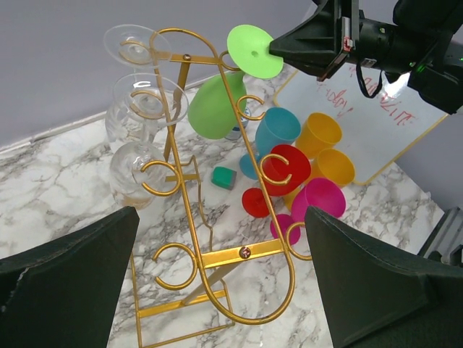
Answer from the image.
Measured at the fingertips, my distance to the rack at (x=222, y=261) is 84 millimetres.
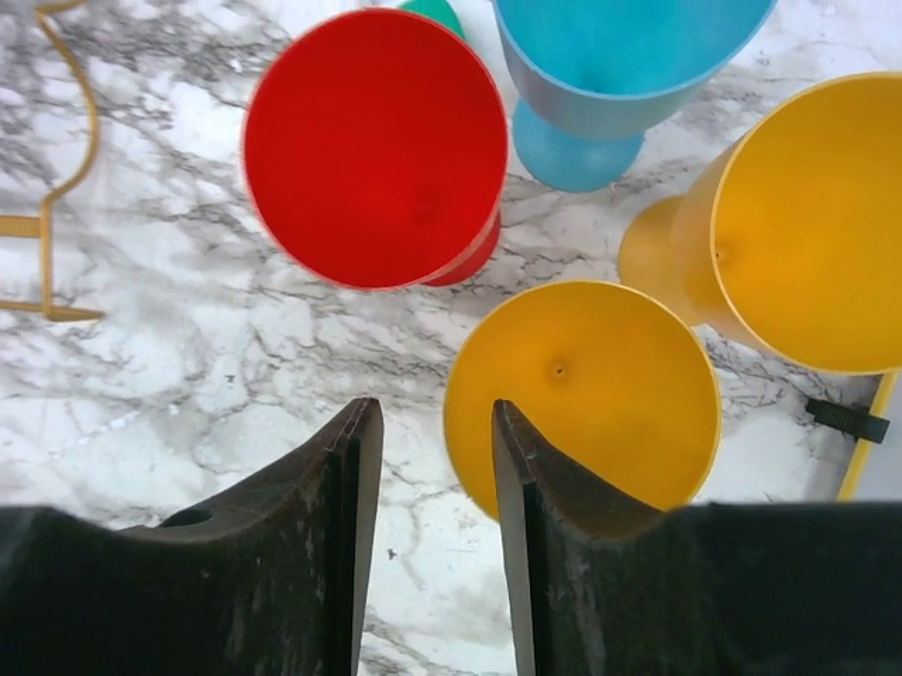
Measured at the fingertips, my distance to the marble is 252 millimetres.
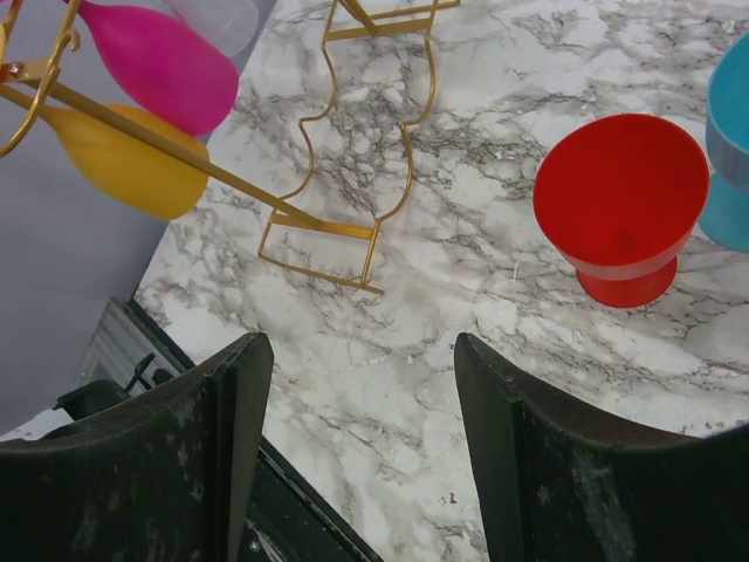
Measured at the fingertips, my distance to the red bowl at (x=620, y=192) is 205 millimetres.
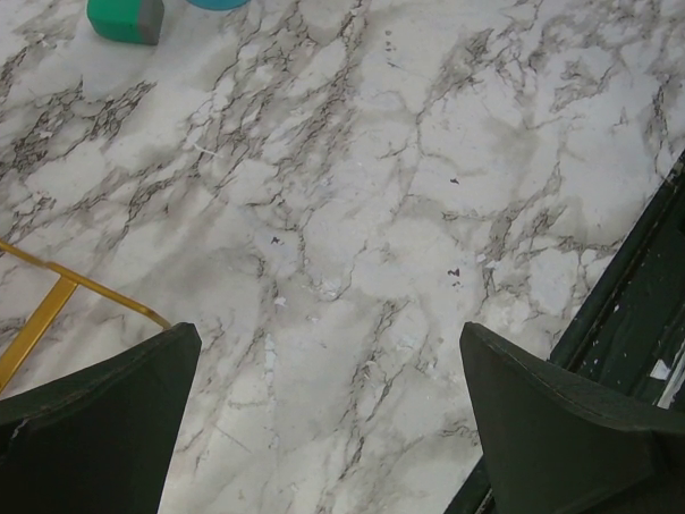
Measured at the fingertips, my distance to the small green eraser is 344 millimetres.
